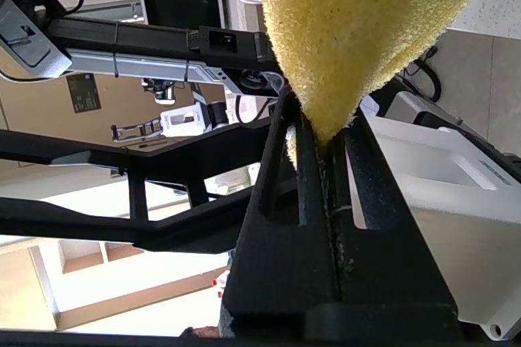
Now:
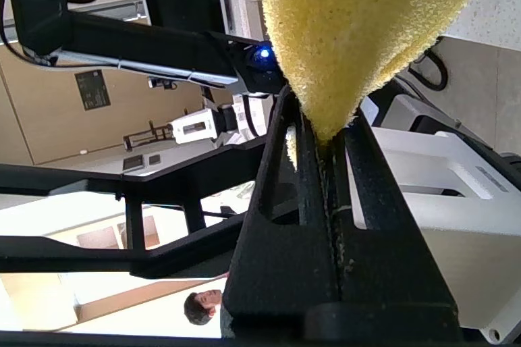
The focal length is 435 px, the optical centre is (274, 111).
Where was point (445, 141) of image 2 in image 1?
[447, 135]
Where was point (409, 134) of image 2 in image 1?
[413, 127]
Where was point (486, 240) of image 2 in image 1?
[493, 227]
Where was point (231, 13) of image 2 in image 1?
[229, 17]
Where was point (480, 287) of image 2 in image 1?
[484, 279]
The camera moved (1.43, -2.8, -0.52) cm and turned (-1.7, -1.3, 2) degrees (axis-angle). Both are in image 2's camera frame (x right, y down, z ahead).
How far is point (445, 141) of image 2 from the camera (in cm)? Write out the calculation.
Same point in image 1: (447, 135)
Lens distortion: small
With the camera's turn undone = (447, 135) rotated by (1.7, 1.3, -2) degrees = (459, 116)
Disparity in y = 116 − 141 = -25 px
Pixels from centre = 116 − 111 = 5 px
Depth = (focal length × move down − pixels from centre × move ahead) ÷ disparity = (435 × (-2.8) − 5 × (-0.52)) ÷ (-25) = (-1218 − (-2.6)) ÷ (-25) = -1215.4 ÷ (-25) = 48.6 cm
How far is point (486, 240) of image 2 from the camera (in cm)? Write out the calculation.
Same point in image 1: (493, 227)
Lens distortion: small
With the camera's turn undone = (493, 227) rotated by (1.7, 1.3, -2) degrees = (508, 207)
Disparity in y = 207 − 240 = -33 px
Pixels from centre = 207 − 111 = 96 px
Depth = (focal length × move down − pixels from centre × move ahead) ÷ disparity = (435 × (-2.8) − 96 × (-0.52)) ÷ (-33) = (-1218 − (-49.92)) ÷ (-33) = -1168.08 ÷ (-33) = 35.4 cm
